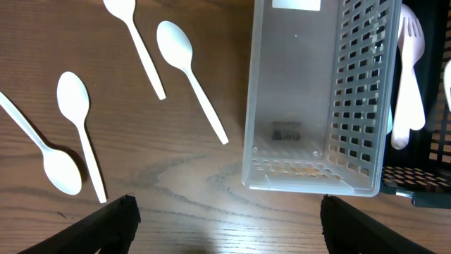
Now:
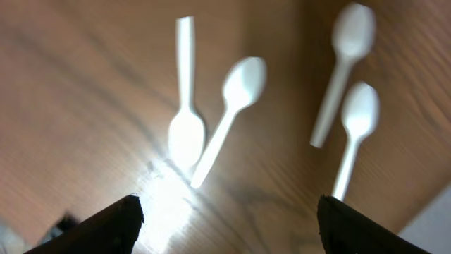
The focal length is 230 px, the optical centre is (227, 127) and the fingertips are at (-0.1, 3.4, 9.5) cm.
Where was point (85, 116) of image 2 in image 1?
out of view
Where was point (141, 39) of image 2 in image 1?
out of view
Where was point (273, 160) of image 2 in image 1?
[144, 134]
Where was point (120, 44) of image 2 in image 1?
out of view
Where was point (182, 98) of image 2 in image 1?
[37, 145]
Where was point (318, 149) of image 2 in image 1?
[167, 98]
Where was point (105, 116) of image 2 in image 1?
out of view
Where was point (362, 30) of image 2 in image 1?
out of view
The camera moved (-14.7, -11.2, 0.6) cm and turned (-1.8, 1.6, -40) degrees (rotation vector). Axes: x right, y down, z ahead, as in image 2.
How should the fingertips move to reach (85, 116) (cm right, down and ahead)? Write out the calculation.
In image 1: out of view, so can't triangulate
Estimated depth ≈ 27.1 cm
Right of the camera ≈ -16.9 cm
Down from the camera ≈ -1.3 cm
From the fingertips = (right, down, depth) − fingertips = (-16.9, -1.3, 27.1) − (-0.1, 3.4, 9.5) = (-16.8, -4.7, 17.6) cm
Would the fingertips close on that exact spot? no
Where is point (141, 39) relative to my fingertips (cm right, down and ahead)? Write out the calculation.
In image 1: out of view, so can't triangulate
Estimated depth ≈ 26.1 cm
Right of the camera = (x − centre x) × depth / focal length = (141 − 227) × 26.1 / 230 = -9.8 cm
Down from the camera = (y − centre y) × depth / focal length = (39 − 127) × 26.1 / 230 = -10.0 cm
From the fingertips = (right, down, depth) − fingertips = (-9.8, -10.0, 26.1) − (-0.1, 3.4, 9.5) = (-9.7, -13.4, 16.6) cm
Would the fingertips close on that exact spot? no
